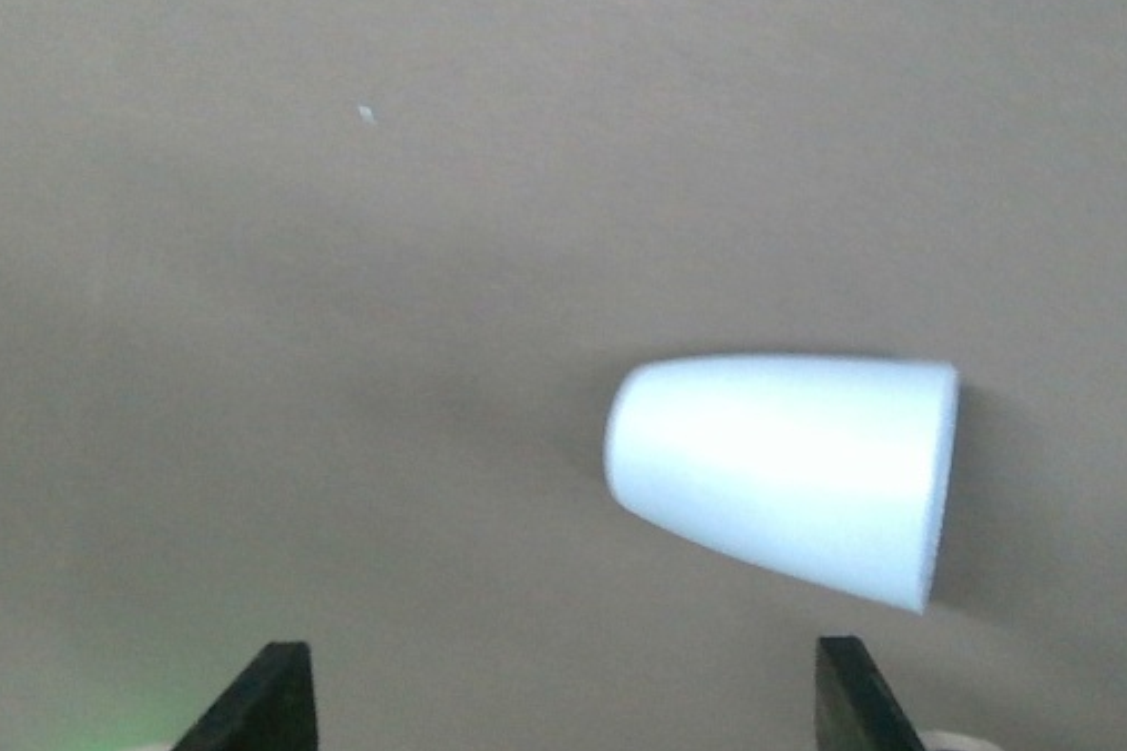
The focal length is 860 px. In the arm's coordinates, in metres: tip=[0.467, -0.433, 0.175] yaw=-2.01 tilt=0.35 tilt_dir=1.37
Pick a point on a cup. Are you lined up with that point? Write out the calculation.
Cup: at (792, 472)
Where the gripper would land: (726, 489)
Gap right in the image ≈ 0.022 m
Gap up in the image ≈ 0.009 m
Image right, in the arm's axes = (cos(yaw), sin(yaw)) = (cos(-2.01), sin(-2.01)) = (-0.425, -0.905)
Image up, in the arm's axes = (-sin(yaw), cos(yaw)) = (0.905, -0.425)
Move = gap right × image right + gap up × image up = 0.022 × (-0.425, -0.905) + 0.009 × (0.905, -0.425) = (-0.001, -0.024) m
Goal = tip + move = (0.467, -0.433) + (-0.001, -0.024) = (0.466, -0.457) m
Length of the move = √((-0.001)² + (-0.024)²) = 0.024 m
Lined up (within 0.02 m)? 0.024 ≥ 0.02, so no
